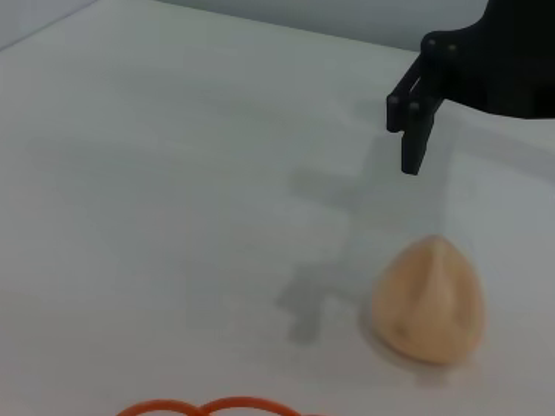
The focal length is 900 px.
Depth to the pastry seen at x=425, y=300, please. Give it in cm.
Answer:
The depth is 45.6 centimetres.
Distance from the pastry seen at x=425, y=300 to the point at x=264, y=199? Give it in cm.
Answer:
Just about 16.3 centimetres.
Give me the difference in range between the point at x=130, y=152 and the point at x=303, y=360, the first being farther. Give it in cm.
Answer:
by 17.3 centimetres
